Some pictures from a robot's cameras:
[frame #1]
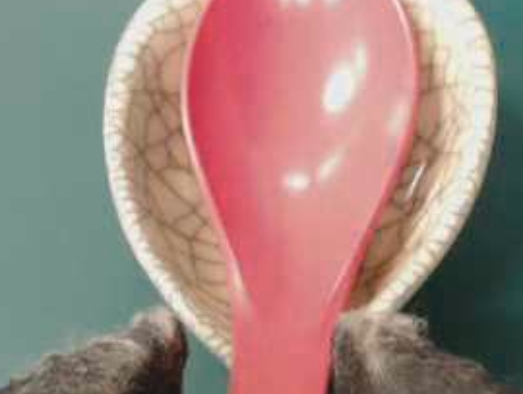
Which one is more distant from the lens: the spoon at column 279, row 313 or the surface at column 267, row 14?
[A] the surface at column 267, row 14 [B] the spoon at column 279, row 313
A
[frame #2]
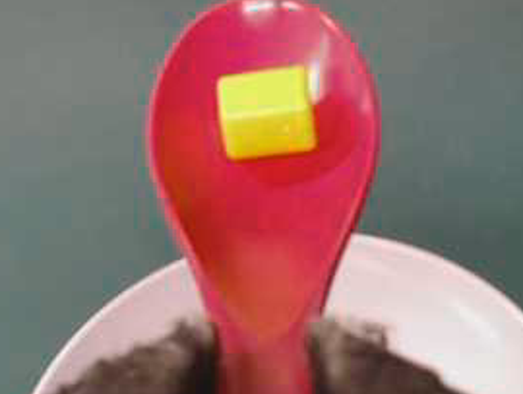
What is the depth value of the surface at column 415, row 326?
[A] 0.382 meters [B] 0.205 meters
A
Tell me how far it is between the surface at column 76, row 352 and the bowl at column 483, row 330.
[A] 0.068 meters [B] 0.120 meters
B
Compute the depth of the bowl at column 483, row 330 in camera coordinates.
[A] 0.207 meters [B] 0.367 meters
B
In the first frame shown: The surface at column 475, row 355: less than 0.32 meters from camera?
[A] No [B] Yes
B
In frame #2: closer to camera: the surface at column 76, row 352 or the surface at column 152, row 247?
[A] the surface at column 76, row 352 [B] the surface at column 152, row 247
A
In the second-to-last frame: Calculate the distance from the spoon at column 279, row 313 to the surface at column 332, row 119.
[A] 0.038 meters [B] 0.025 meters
A
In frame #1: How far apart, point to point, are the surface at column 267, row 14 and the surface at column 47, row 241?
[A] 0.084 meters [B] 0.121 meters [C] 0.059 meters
C
